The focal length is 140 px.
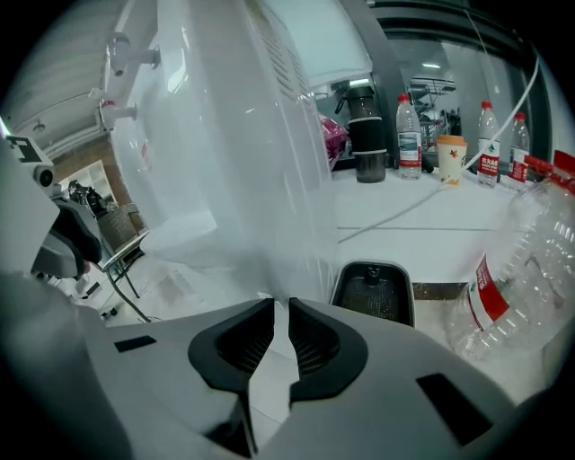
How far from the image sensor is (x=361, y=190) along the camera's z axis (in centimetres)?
33.1

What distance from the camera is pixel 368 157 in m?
0.294

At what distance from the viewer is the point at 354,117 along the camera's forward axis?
0.263m

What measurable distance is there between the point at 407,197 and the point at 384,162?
4.30 inches

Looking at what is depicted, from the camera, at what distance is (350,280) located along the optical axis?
366mm

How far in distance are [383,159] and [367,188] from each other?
0.285 ft

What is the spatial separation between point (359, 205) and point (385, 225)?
0.086 metres

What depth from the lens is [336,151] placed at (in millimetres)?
371

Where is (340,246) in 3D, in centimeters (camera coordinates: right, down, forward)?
(15.5, 4.8, 38.2)

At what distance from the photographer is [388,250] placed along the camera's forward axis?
31.9 cm

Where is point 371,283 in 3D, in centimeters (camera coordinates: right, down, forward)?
(23.6, 14.8, 33.0)

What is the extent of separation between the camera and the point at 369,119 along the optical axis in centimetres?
23.9

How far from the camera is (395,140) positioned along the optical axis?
0.853 feet

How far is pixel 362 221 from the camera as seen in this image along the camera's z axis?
1.083 feet

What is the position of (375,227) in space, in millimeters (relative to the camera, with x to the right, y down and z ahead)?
(231, -7, 317)

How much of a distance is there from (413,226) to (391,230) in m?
0.059
